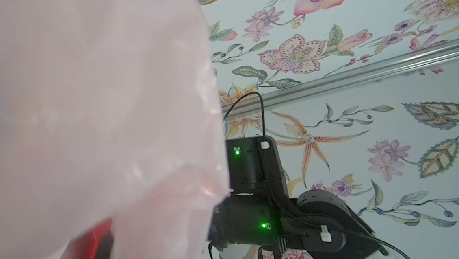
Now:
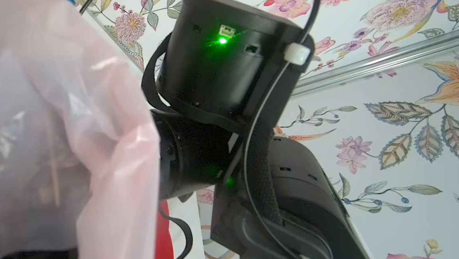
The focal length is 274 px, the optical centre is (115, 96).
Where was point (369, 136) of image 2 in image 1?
[407, 140]
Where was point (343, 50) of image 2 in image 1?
[380, 44]
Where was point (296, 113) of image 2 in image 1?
[323, 112]
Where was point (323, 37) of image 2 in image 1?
[358, 30]
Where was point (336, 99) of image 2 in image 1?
[370, 98]
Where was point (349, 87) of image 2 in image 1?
[385, 84]
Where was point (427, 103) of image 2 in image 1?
out of view
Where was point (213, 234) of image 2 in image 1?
moved
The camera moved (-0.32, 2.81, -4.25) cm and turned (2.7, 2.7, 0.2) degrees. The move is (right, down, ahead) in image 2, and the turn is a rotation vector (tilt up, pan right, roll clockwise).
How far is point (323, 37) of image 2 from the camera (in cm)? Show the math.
Match in image 1: (358, 30)
Lens distortion: small, but non-square pixels can throw off triangulation
Estimated depth ≈ 72.9 cm
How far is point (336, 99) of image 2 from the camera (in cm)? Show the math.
Match in image 1: (370, 98)
Lens distortion: small
Without the rotation = (370, 98) rotated by (-2.7, -2.7, -0.2) degrees = (347, 110)
Disparity in x = 347 - 336 = 11 px
Pixels from centre = 347 - 115 = 232 px
Depth = (focal length × move right - pixels from centre × move ahead) / disparity = (274 × (-0.32) - 232 × (-4.25)) / 11 = (-87.68 - (-986)) / 11 = 898.32 / 11 = 81.7 cm
